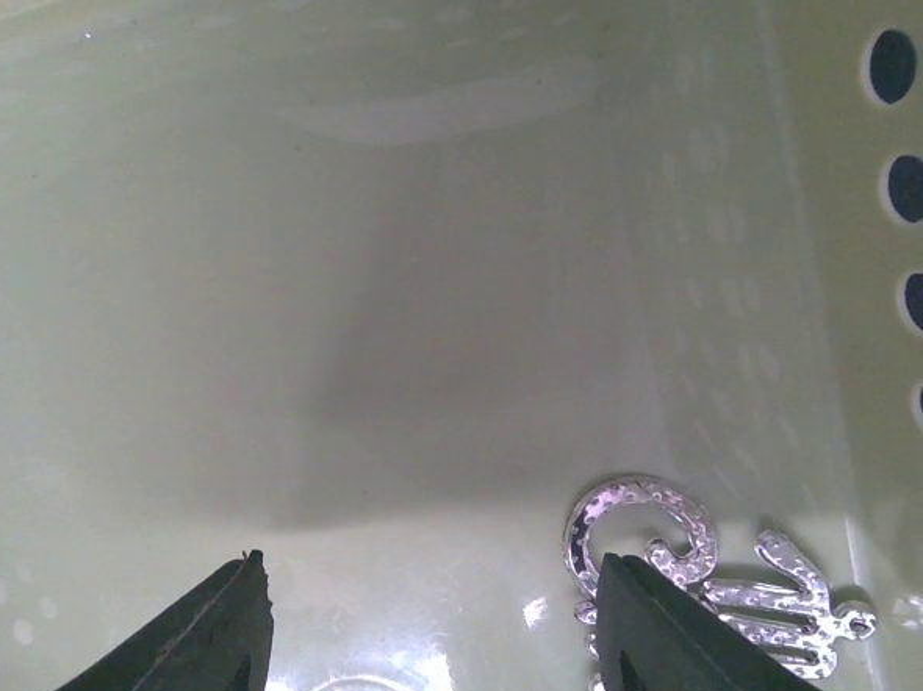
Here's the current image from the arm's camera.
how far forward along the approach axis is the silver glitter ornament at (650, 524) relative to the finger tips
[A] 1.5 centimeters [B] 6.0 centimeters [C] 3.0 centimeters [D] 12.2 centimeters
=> A
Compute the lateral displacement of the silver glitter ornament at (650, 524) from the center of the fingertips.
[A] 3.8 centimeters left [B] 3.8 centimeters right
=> B
